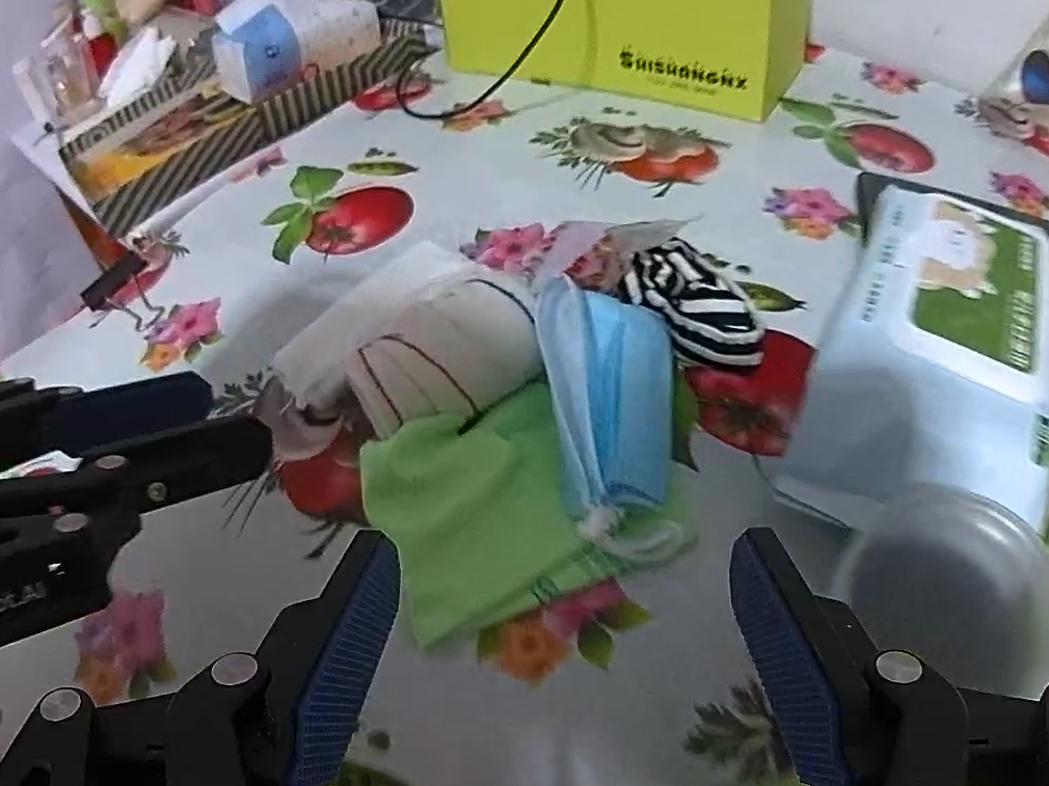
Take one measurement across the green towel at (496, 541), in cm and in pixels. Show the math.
True span ≈ 7.1 cm
Edge pixels: (445, 414), (525, 611)
Apparent span = √((525 − 445)² + (611 − 414)²) = 213 px
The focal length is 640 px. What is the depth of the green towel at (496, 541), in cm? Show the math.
Distance = focal length × true span ÷ apparent span = 640 × 7.1 ÷ 213 = 21.3 cm
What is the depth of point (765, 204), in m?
0.331
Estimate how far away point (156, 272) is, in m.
0.344
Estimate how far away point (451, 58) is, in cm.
48.7
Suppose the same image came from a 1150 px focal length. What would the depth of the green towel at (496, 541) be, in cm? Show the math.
Distance = focal length × true span ÷ apparent span = 1150 × 7.1 ÷ 213 = 38.3 cm
